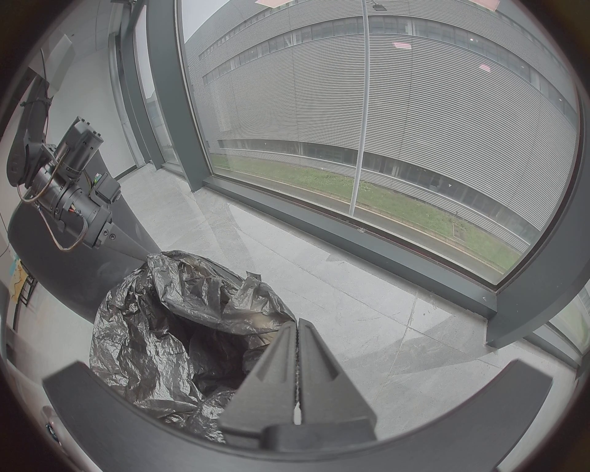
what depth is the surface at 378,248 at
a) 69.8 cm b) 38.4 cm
b
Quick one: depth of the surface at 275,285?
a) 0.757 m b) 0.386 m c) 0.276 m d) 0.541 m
b
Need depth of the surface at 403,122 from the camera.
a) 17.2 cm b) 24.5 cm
b
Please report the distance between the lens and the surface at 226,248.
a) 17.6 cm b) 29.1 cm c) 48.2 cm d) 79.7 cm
c
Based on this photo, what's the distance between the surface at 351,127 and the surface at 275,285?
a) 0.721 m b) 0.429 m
b
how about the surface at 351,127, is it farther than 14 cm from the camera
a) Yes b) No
a
